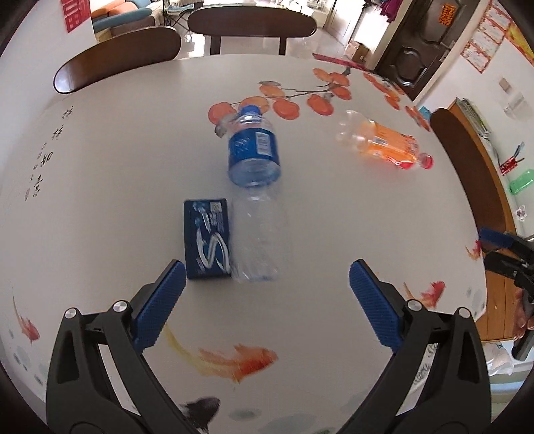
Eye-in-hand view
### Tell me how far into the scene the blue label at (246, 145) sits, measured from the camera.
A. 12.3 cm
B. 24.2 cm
B

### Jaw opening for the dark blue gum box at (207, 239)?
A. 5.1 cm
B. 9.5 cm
A

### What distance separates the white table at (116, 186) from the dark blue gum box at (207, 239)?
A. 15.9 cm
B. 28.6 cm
A

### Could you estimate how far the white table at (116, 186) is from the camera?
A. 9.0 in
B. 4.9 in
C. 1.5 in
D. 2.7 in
A

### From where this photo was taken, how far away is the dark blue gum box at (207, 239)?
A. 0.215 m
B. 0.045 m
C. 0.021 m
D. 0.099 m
A

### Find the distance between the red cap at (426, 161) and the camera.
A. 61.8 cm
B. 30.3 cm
B

